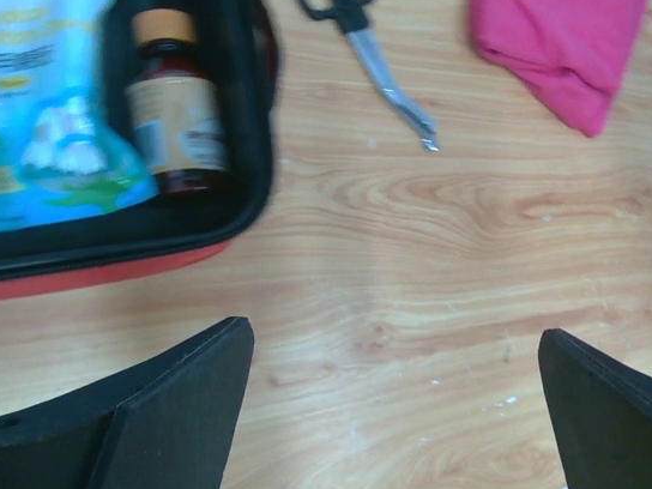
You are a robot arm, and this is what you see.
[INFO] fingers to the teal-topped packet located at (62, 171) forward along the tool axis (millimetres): 109
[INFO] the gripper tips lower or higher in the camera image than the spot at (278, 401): higher
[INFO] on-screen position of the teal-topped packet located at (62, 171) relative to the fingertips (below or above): above
